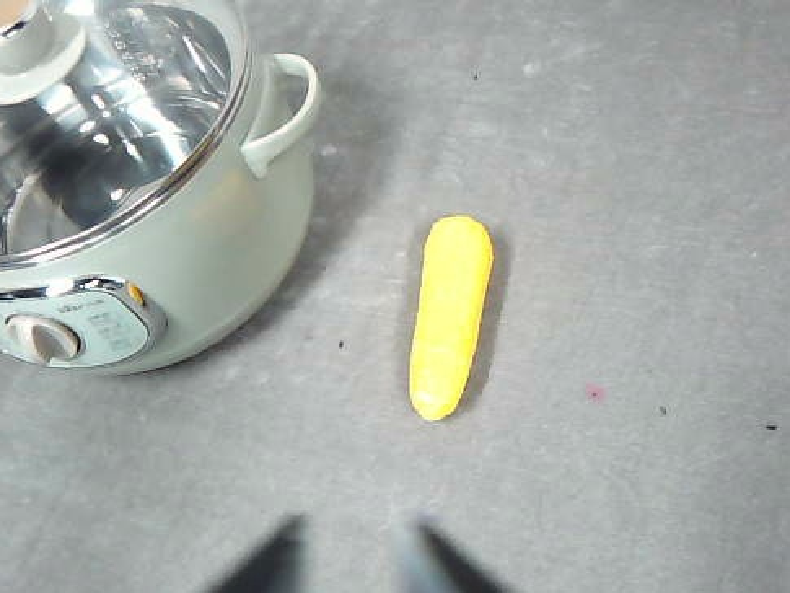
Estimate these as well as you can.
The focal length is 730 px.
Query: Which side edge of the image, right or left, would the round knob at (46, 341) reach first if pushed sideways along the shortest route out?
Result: Left.
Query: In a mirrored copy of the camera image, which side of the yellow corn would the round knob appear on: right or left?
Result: Right.
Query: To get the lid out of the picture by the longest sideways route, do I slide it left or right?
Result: Right.
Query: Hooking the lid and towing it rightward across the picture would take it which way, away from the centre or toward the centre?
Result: Toward the centre.
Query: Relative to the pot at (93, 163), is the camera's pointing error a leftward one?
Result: No.
